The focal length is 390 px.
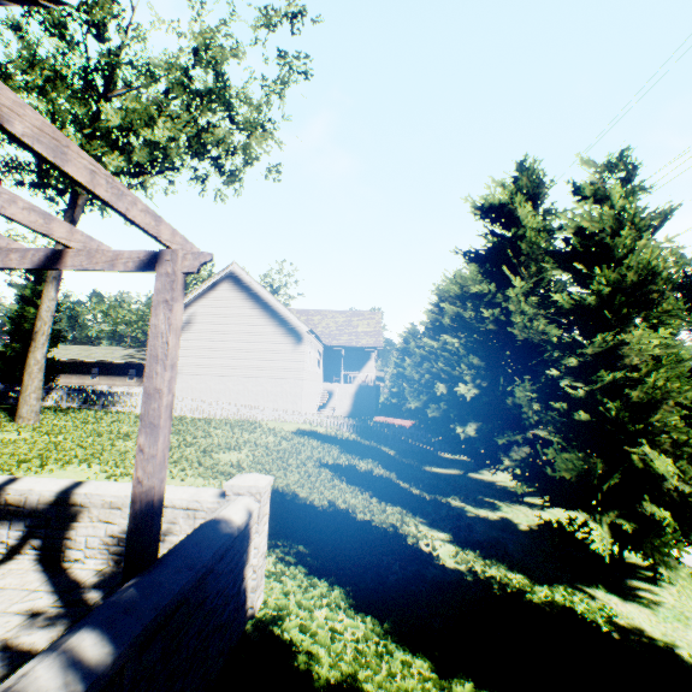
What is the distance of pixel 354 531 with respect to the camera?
27.1 ft

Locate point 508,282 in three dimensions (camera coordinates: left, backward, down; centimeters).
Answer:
(-592, -1399, -233)

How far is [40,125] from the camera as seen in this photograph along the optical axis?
1685mm

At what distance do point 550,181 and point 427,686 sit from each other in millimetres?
14855

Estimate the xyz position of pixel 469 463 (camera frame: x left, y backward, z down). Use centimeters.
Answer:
(-638, -1995, 606)

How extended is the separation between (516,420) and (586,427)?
4540mm

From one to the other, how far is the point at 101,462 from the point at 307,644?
8.52m

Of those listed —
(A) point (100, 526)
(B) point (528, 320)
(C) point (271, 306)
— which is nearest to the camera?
(A) point (100, 526)

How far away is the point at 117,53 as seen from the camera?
14.1m

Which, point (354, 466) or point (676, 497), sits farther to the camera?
point (354, 466)

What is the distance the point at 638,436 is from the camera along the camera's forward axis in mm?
7640

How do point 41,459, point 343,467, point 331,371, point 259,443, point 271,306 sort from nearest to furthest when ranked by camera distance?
1. point 41,459
2. point 343,467
3. point 259,443
4. point 271,306
5. point 331,371

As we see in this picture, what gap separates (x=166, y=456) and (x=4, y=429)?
54.1 feet

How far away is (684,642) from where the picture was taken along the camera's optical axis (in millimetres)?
5873

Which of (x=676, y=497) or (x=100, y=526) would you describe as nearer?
(x=100, y=526)

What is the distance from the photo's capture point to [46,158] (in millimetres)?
1735

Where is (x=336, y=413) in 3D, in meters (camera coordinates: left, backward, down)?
(0.87, -35.07, 6.10)

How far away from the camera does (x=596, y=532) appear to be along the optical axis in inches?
415

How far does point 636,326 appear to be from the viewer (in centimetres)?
830

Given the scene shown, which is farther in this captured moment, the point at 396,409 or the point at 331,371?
the point at 396,409

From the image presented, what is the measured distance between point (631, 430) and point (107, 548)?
8.90 meters

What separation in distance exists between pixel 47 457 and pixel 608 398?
1371 centimetres

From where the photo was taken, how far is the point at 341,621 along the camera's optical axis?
194 inches
